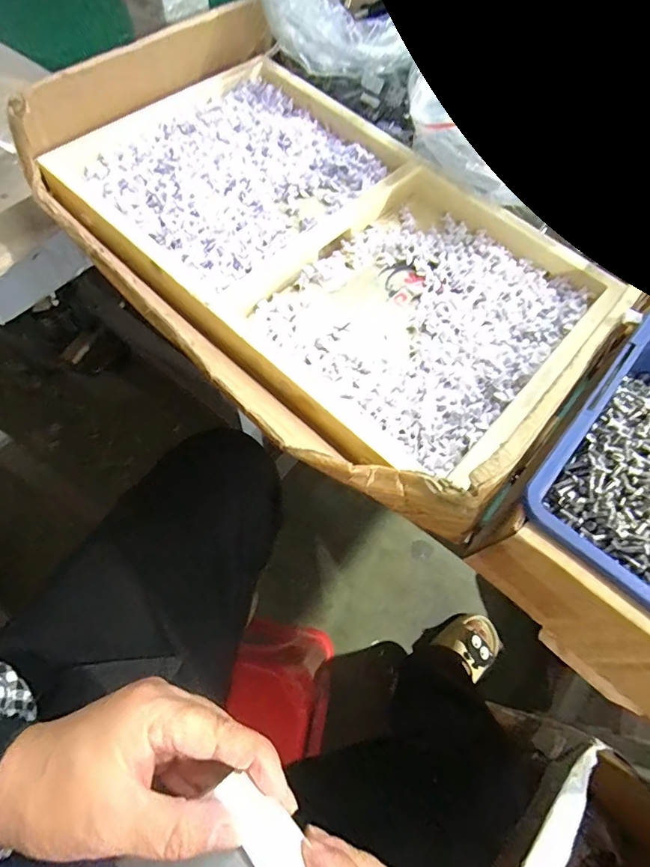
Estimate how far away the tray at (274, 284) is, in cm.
26.9
